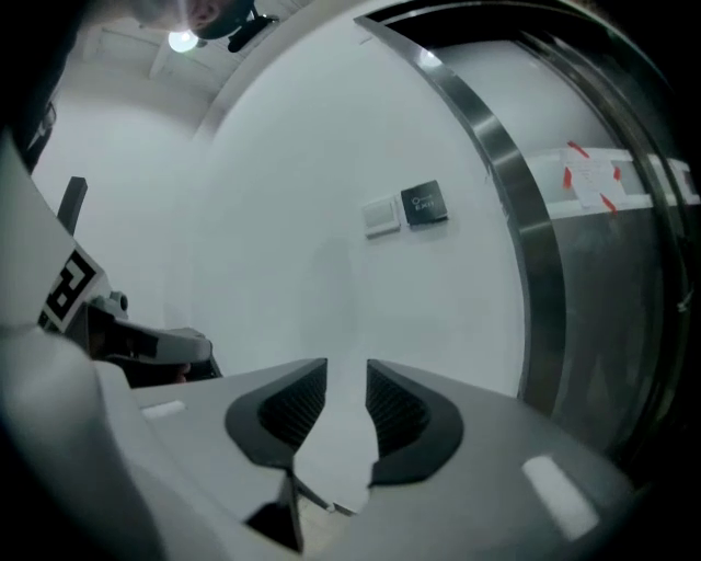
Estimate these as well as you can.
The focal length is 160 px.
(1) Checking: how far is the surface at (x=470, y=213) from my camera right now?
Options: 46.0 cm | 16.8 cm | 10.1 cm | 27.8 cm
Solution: 27.8 cm
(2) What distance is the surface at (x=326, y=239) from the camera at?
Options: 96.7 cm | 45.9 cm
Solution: 45.9 cm
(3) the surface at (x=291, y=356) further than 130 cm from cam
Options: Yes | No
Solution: No
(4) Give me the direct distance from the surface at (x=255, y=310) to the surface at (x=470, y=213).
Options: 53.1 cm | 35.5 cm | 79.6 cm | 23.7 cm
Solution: 79.6 cm
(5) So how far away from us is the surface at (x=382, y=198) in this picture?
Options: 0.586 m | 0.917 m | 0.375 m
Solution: 0.375 m
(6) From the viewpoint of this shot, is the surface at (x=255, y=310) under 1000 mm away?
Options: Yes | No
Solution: Yes
